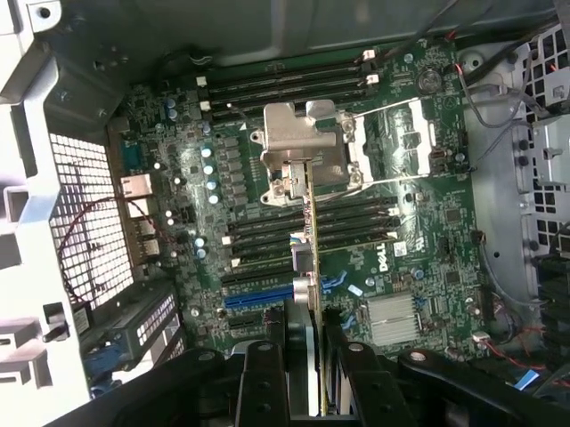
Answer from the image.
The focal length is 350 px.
What's the camera depth reading for the spot at 465,165?
[1] 43.5 inches
[2] 81.9 inches
[3] 12.3 inches
[4] 23.2 inches
-> [3] 12.3 inches
For the spot at 50,141 and the spot at 522,177, whose distance to the camera is larger?
[1] the spot at 50,141
[2] the spot at 522,177
-> [2] the spot at 522,177
What's the distance between the spot at 103,83 and the spot at 522,177?
[1] 14.4 inches
[2] 31.7 inches
-> [1] 14.4 inches
How far does the spot at 465,165 sit from the spot at 50,141?
[1] 8.5 inches
[2] 17.9 inches
[3] 12.3 inches
-> [3] 12.3 inches
For this image, determine the depth of the spot at 501,117.
[1] 12.8 inches
[2] 6.0 inches
-> [1] 12.8 inches
